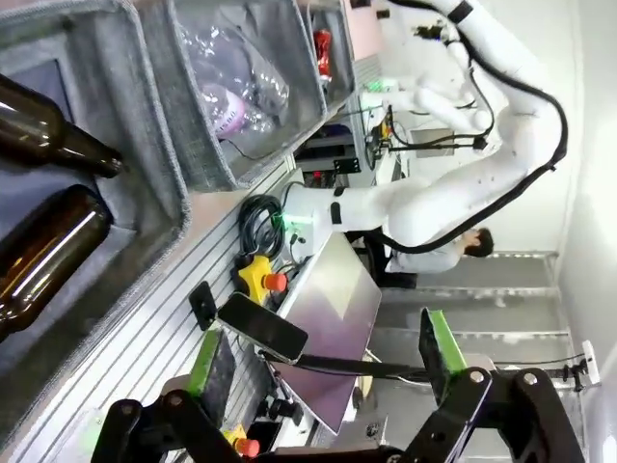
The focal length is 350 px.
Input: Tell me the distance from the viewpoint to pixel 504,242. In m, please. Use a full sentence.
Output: The distance between the lens and pixel 504,242 is 3.56 m.
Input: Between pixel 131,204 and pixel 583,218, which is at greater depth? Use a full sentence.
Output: Out of pixel 131,204 and pixel 583,218, the one further from the camera is pixel 583,218.
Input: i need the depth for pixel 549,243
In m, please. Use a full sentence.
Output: Seen from the camera, pixel 549,243 lies at a depth of 3.32 m.
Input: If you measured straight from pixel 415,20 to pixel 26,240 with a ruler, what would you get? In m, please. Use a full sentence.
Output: The straight-line distance between pixel 415,20 and pixel 26,240 is 3.09 m.
